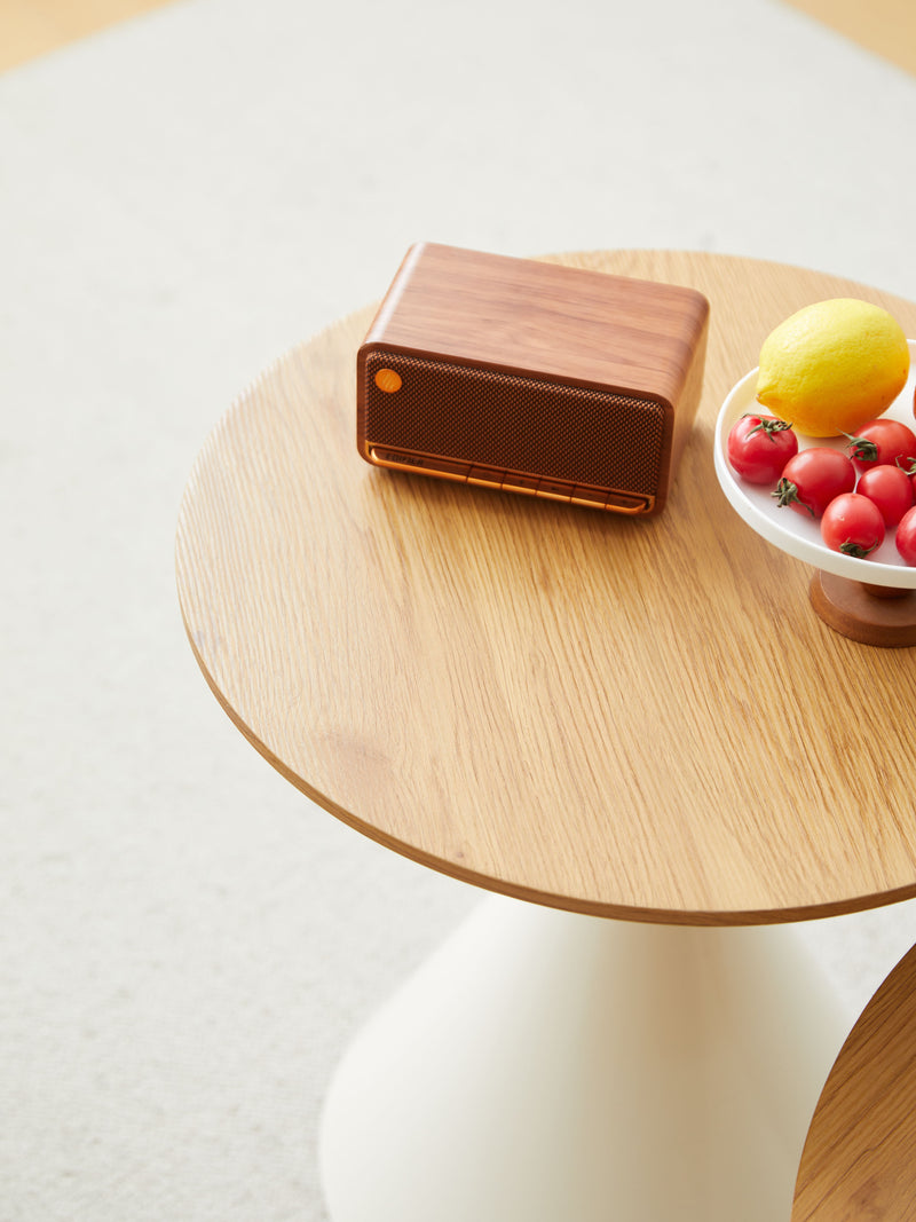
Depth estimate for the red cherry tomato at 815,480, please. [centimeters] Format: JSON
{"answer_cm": 89.4}
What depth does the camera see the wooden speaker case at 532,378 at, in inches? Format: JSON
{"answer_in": 37.1}
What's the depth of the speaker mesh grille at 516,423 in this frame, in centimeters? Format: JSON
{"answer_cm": 96.0}
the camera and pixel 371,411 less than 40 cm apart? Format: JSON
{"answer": false}
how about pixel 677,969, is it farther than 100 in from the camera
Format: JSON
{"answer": false}
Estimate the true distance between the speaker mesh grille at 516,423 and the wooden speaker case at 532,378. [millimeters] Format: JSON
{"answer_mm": 27}
